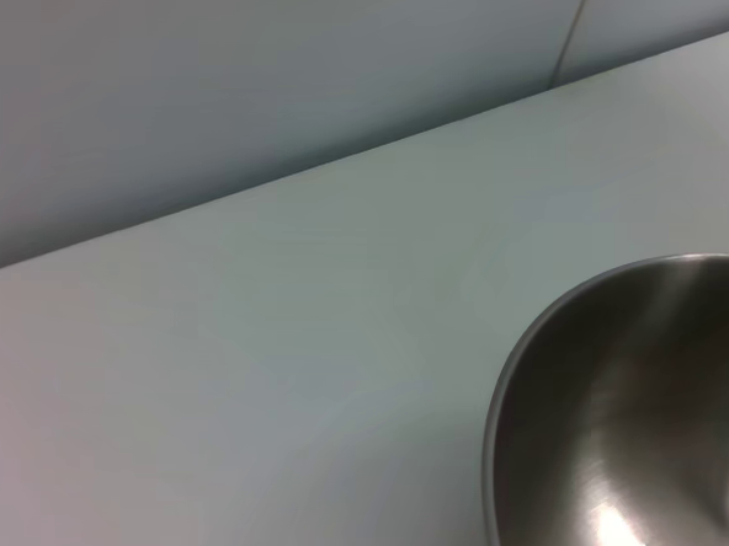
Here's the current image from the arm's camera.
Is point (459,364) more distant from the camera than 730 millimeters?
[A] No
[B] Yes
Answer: [A] No
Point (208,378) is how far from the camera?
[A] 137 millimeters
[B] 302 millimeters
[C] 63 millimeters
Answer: [B] 302 millimeters
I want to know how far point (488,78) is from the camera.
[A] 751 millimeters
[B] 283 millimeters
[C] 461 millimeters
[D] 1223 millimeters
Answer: [C] 461 millimeters
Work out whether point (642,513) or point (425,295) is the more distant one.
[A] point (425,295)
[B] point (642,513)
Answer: [A] point (425,295)
